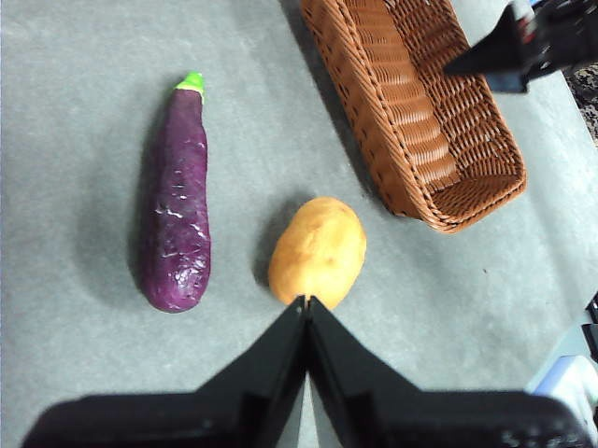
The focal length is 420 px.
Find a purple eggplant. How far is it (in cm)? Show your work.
Pixel: (175, 231)
Edge pixels: (148, 191), (206, 192)
Span in the image = sqrt((206 - 148)**2 + (192 - 191)**2) = 58 px
Actual span ~ 3.2 cm
Distance from the camera = focal length * actual span / span in the image = 420 * 3.2 / 58 = 23.2 cm
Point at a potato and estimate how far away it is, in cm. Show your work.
Pixel: (319, 256)
Edge pixels: (282, 235), (356, 277)
Span in the image = sqrt((356 - 282)**2 + (277 - 235)**2) = 85 px
Actual span ~ 5.8 cm
Distance from the camera = focal length * actual span / span in the image = 420 * 5.8 / 85 = 28.7 cm
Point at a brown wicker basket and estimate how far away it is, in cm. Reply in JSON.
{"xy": [443, 156], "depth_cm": 46.1}
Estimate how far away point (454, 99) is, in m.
0.465
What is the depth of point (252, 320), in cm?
28.7
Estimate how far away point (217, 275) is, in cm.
28.1
